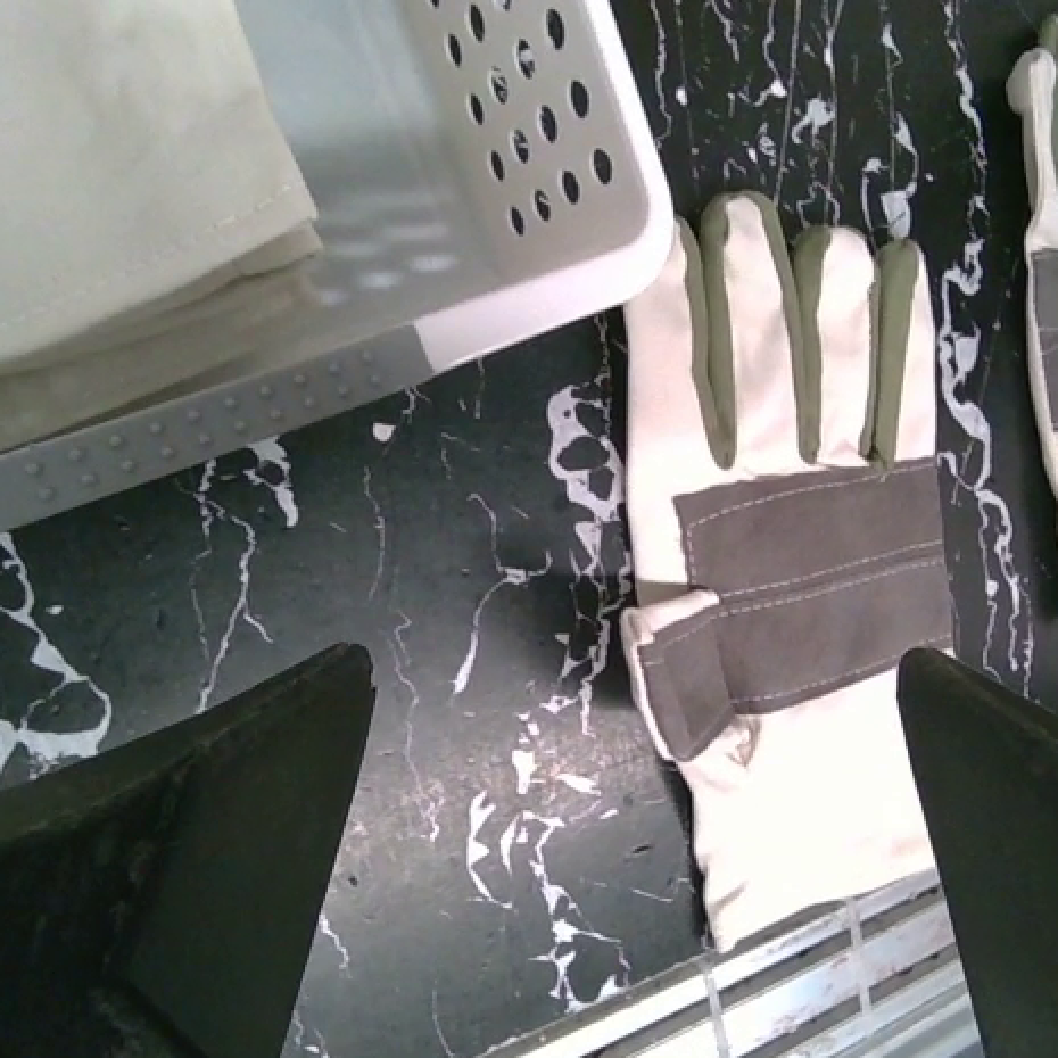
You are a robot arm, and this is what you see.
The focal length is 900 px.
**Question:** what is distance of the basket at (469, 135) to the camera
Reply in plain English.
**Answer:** Along the camera's viewing axis, the basket at (469, 135) is 23.9 cm out.

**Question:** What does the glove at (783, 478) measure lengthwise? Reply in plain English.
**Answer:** Measured along its longest side, the glove at (783, 478) is about 25.0 cm.

